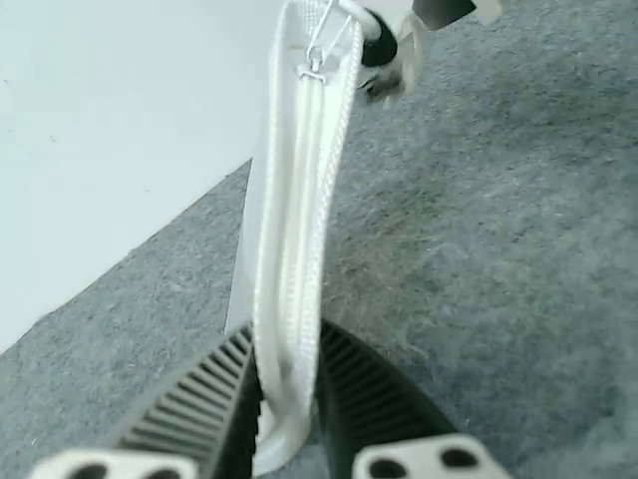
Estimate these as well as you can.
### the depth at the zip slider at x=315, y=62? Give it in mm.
The camera is 117 mm from the zip slider at x=315, y=62.

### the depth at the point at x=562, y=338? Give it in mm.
The camera is 196 mm from the point at x=562, y=338.

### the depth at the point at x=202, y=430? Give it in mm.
The camera is 85 mm from the point at x=202, y=430.

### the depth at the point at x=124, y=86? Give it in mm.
The camera is 389 mm from the point at x=124, y=86.

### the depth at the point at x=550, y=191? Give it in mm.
The camera is 239 mm from the point at x=550, y=191.

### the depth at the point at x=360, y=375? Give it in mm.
The camera is 100 mm from the point at x=360, y=375.

